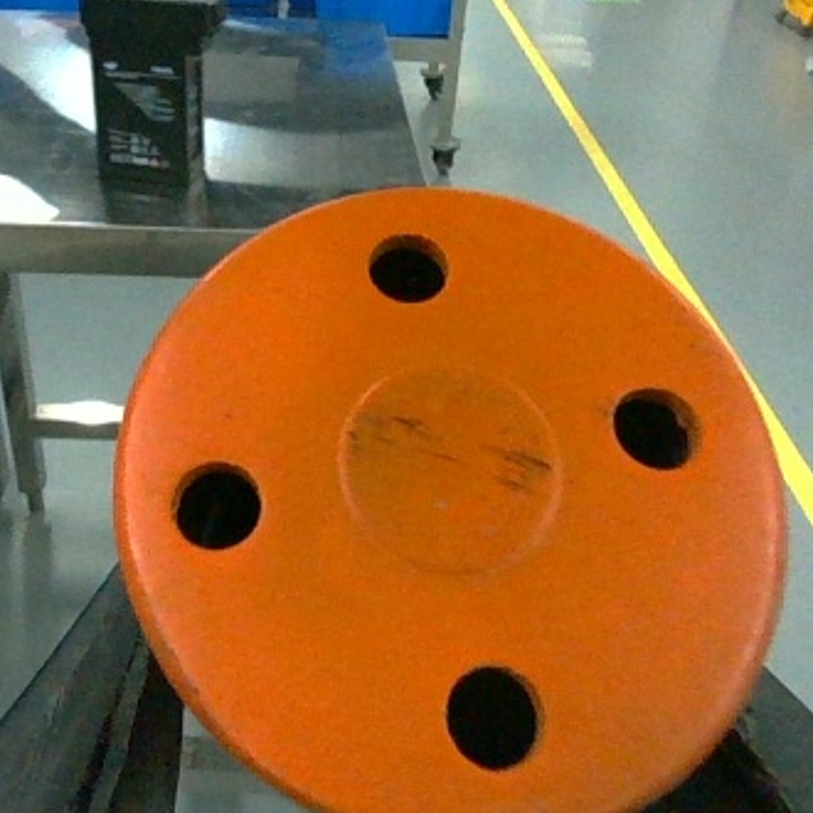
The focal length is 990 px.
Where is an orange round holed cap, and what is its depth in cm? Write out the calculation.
Position in the image: (452, 513)
Opposite edges: (127, 411), (772, 626)
Size in the image = √((772 − 127)² + (626 − 411)²) = 680 px
Actual size ≈ 4.4 cm
Distance = focal length × actual size ÷ size in the image = 990 × 4.4 ÷ 680 = 6.4 cm
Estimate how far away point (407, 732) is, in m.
0.062
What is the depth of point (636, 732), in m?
0.063
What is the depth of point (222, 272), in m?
0.072
